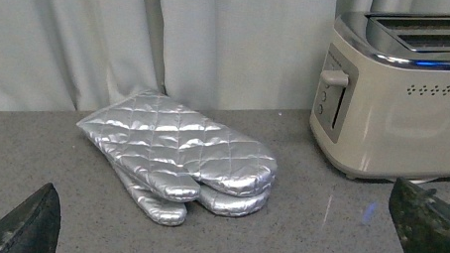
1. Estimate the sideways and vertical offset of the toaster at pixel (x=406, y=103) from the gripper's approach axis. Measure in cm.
It's 25.0 cm to the right and 14.4 cm down in the gripper's frame.
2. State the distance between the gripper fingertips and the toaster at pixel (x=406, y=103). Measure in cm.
That's about 43.4 cm.
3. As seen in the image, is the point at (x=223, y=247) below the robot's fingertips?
Yes.
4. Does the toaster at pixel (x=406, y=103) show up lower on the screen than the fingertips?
No.
